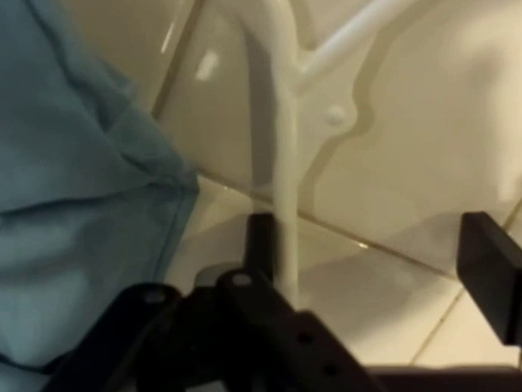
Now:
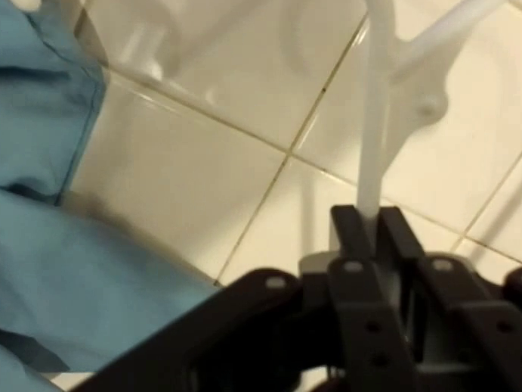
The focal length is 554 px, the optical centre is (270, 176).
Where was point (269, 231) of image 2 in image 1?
hidden
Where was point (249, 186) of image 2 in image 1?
[402, 331]
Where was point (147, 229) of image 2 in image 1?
hidden
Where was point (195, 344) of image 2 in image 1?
on the gripper
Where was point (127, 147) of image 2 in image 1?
hidden
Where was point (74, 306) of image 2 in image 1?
out of view
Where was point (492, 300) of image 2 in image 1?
on the gripper
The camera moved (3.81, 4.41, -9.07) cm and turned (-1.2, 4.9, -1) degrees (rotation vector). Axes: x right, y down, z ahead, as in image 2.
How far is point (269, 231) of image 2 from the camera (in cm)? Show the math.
In image 1: hidden, so can't triangulate
Estimated depth ≈ 29.5 cm
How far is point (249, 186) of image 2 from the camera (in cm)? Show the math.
In image 1: (402, 331)
Lens distortion: small
Without the rotation = (402, 331) rotated by (1.2, -4.9, 1) degrees = (350, 318)
Shift in y = 318 - 186 = 132 px
Pixels from centre = 318 - 176 = 142 px
Depth = (focal length * move down - pixels from centre * move ahead) / shift = (554 * 4.41 - 142 * (-9.07)) / 132 = (2443.14 - (-1287.94)) / 132 = 3731.08 / 132 = 28.3 cm
